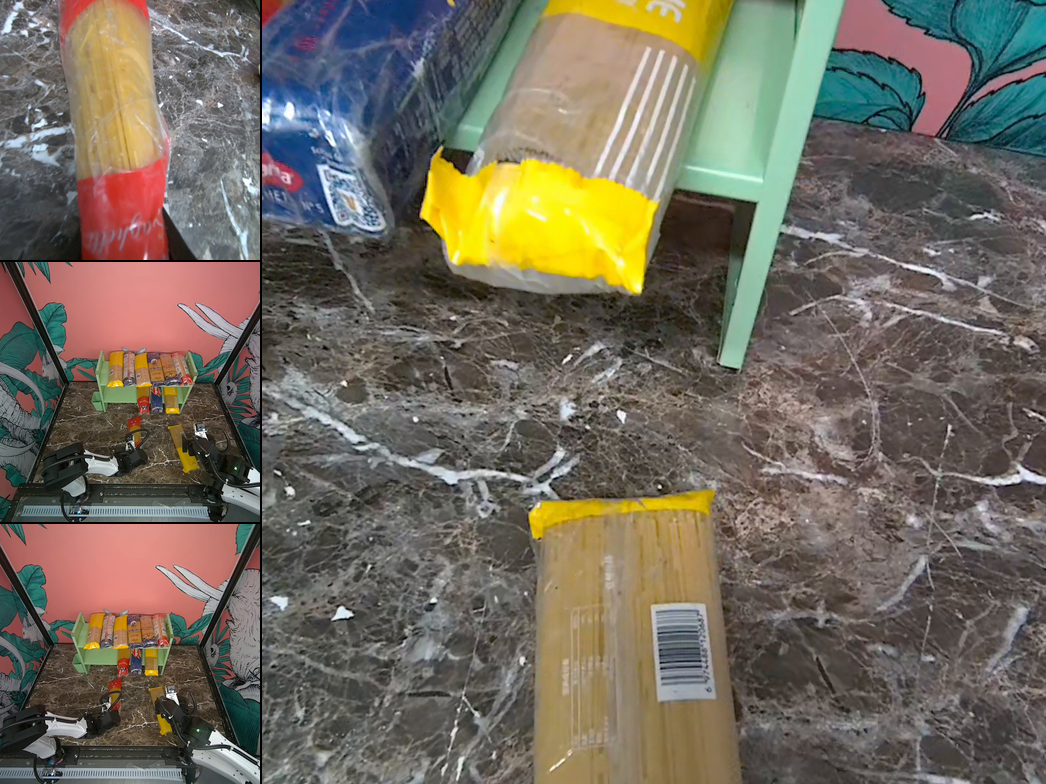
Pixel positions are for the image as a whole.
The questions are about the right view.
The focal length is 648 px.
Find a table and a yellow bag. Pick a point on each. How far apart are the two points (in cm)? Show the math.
Table: pixel (925, 516), depth ≈ 35.2 cm
Yellow bag: pixel (635, 664), depth ≈ 26.4 cm
Offset across the image ≈ 15.8 cm
Depth offset = 35.2 − 26.4 = 8.8 cm
Total distance = √(offset across the image² + depth offset²) = √(15.8² + 8.8²) = 18.1 cm
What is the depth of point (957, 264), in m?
0.468
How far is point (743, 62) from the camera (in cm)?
33.1
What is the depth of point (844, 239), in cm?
46.6
